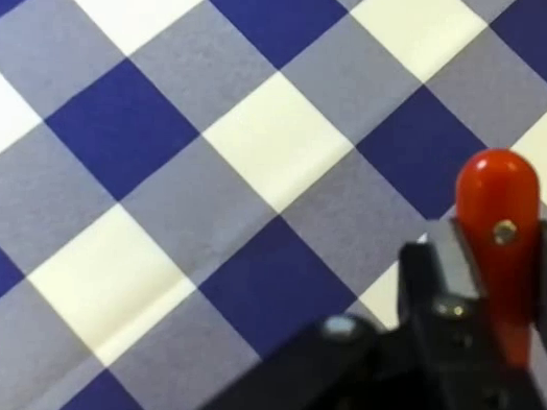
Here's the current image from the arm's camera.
[request] Please estimate how far the blue-and-white checked cloth @ <106, 283> lies from the point at <63, 16>. [cm] Roughly is fine. Tell me briefly.
[reply] Roughly 11 cm.
[request] The point at <8, 392> and the point at <63, 16>: which of them is farther from the lens? Answer in a sentence.
[reply] The point at <63, 16> is further away.
[request] Please determine how far apart the point at <539, 45> and the point at <8, 392> are. [cm] Roughly is fine. Tell me briefly.
[reply] Roughly 24 cm in a straight line.
[request] farther from camera: the point at <530, 391> or the blue-and-white checked cloth @ <106, 283>? Answer in a sentence.
[reply] The blue-and-white checked cloth @ <106, 283> is the more distant one.
[request] depth of the point at <539, 45>
[cm] Roughly is fine. Tell me briefly.
[reply] About 32 cm.
[request] So how far is the point at <45, 10> from the point at <530, 391>, in cm? Roughly is fine. Tell me briefly.
[reply] Roughly 27 cm in a straight line.
